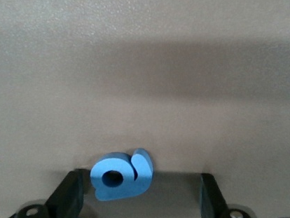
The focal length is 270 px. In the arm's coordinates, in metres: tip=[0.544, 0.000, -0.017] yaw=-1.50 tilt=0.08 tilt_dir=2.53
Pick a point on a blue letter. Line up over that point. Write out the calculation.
Blue letter: pixel (122, 173)
Where the gripper would land: (140, 191)
Gap right in the picture: about -0.007 m
Gap up in the picture: about 0.021 m
Picture right, in the arm's axes = (cos(yaw), sin(yaw)) = (cos(-1.50), sin(-1.50)) = (0.071, -0.997)
Picture up, in the arm's axes = (-sin(yaw), cos(yaw)) = (0.997, 0.071)
Move = gap right * picture right + gap up * picture up = -0.007 * (0.071, -0.997) + 0.021 * (0.997, 0.071) = (0.020, 0.008) m
Target = tip + move = (0.544, 0.000) + (0.020, 0.008) = (0.564, 0.008) m
Length of the move = sqrt(0.020^2 + 0.008^2) = 0.022 m
Lined up already (within 0.02 m)? 0.022 >= 0.02, so no
